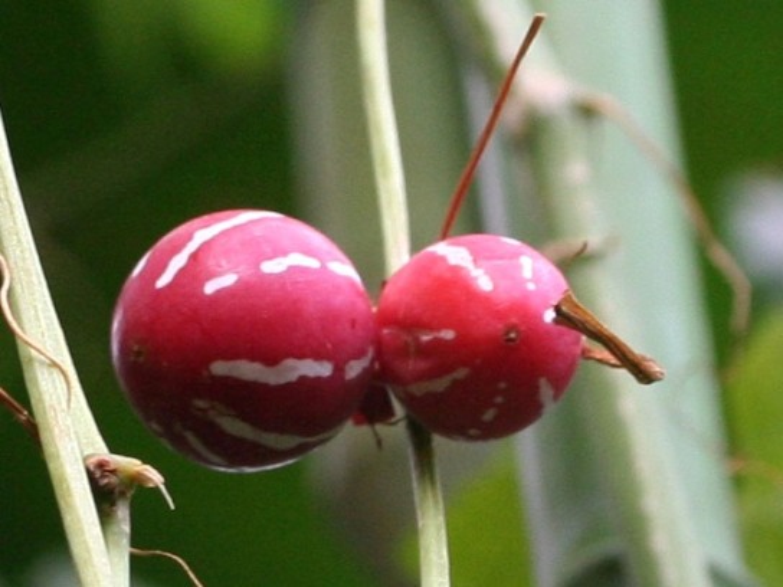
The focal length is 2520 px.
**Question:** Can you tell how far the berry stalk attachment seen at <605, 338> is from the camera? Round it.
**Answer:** About 16 cm

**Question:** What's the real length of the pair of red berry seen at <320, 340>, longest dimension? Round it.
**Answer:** About 3 cm

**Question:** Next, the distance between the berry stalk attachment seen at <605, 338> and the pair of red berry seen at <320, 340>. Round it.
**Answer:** About 2 cm

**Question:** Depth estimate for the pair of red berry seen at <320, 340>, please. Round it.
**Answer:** About 17 cm

